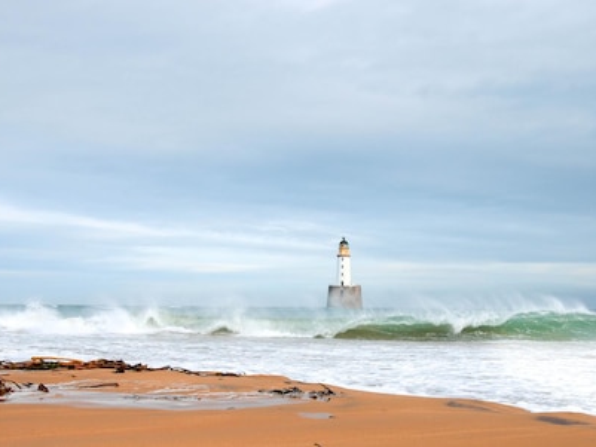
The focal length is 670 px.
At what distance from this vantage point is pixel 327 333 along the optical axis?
904 inches

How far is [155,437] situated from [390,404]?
7.39 feet

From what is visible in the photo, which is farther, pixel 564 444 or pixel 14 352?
pixel 14 352

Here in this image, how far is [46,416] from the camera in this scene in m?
4.67

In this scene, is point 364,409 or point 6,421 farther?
point 364,409

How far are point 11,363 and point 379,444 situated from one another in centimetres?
664

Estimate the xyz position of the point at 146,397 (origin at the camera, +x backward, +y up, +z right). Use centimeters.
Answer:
(-598, -155, -135)

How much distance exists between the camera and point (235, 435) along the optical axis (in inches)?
162

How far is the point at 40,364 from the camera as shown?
866 centimetres

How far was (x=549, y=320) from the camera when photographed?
978 inches

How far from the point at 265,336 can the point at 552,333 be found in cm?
949

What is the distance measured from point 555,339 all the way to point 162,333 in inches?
498

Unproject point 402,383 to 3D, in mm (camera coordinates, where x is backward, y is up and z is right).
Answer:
(-7447, -1788, 1158)

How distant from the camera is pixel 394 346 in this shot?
1526 centimetres

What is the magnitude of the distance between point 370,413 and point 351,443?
119cm

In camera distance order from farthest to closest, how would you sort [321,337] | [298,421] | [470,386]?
[321,337] → [470,386] → [298,421]

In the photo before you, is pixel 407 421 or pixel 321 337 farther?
pixel 321 337

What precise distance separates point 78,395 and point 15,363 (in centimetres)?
367

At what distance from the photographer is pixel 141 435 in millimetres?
4066

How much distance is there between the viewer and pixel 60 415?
15.6ft

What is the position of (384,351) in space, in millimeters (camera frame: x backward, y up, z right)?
(-13471, -2575, 1735)

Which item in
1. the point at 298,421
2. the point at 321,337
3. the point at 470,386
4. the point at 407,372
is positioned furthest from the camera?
the point at 321,337

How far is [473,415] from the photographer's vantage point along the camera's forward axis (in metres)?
5.10
